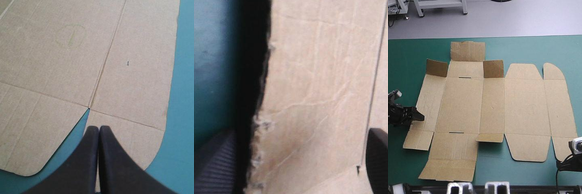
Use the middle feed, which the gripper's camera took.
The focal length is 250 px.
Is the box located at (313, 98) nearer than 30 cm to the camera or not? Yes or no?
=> Yes.
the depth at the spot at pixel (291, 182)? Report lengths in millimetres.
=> Around 145 mm.
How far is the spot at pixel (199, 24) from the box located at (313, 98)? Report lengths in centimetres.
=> Around 6.5 cm.
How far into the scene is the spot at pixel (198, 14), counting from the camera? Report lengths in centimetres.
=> Around 10.2 cm.
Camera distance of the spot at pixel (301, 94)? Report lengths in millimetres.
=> Around 127 mm.
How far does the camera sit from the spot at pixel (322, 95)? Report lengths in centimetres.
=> Around 13.9 cm.
